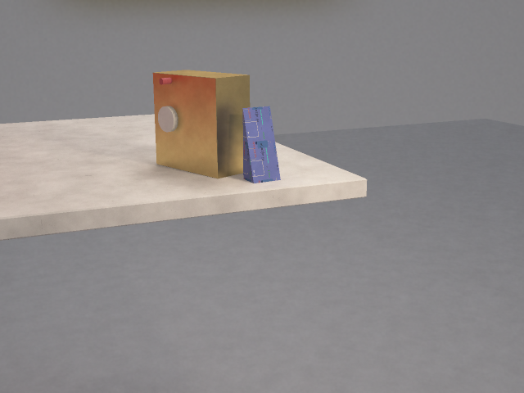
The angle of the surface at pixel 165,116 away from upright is 0 deg.
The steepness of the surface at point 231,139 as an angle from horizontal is 90 deg.
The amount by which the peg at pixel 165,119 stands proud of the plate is 9mm.
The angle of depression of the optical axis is 15 deg.
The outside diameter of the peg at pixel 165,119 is 41mm.
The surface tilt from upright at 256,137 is 17 deg.
